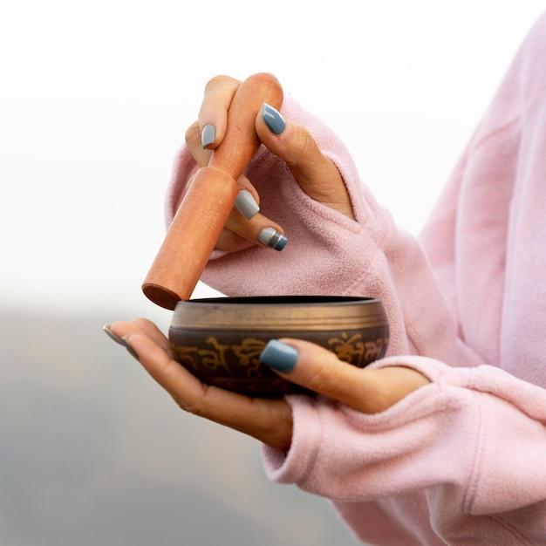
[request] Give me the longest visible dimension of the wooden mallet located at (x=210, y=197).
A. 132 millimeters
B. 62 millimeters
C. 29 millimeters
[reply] A
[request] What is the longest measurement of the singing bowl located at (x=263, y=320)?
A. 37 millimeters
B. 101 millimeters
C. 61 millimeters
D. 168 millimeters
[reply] B
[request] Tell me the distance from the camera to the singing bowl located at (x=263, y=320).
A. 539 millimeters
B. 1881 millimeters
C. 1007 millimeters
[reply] A
